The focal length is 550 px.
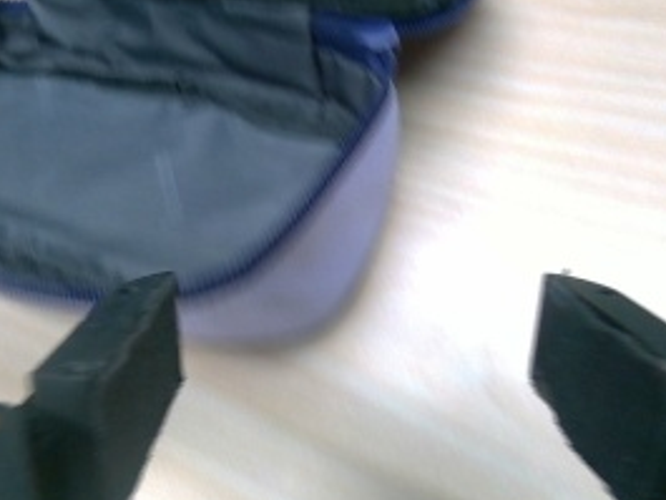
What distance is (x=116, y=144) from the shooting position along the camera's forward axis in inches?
8.54

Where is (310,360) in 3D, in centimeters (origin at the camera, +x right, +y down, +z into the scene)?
(-0.7, 3.4, 16.5)

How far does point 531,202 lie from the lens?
0.607 feet

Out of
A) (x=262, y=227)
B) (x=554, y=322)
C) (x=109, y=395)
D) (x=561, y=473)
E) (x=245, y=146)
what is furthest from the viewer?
(x=245, y=146)

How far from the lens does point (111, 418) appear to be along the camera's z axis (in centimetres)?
6.6

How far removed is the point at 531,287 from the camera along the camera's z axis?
0.17 meters

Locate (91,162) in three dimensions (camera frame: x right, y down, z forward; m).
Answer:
(-0.096, -0.035, 0.213)

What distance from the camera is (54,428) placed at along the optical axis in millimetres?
63

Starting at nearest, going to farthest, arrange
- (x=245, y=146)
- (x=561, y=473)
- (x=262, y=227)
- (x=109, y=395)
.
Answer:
(x=109, y=395), (x=561, y=473), (x=262, y=227), (x=245, y=146)

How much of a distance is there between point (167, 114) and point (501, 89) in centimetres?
13.3

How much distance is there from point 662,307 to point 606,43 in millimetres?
115

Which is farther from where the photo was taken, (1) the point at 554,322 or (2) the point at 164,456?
(2) the point at 164,456

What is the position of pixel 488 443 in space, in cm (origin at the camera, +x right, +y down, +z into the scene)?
(4.2, 5.2, 14.6)

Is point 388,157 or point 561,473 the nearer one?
point 561,473

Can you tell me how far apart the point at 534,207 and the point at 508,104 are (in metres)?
0.05

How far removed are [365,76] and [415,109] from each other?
0.04 metres

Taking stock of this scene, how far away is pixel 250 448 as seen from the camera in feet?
0.50

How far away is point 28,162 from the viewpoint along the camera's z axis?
21.8 centimetres

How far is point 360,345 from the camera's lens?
16.6 cm

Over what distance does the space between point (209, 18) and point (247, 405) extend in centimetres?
14.5

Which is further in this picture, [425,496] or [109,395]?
[425,496]

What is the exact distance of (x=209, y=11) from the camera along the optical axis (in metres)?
0.21

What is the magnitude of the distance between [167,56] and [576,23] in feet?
0.55
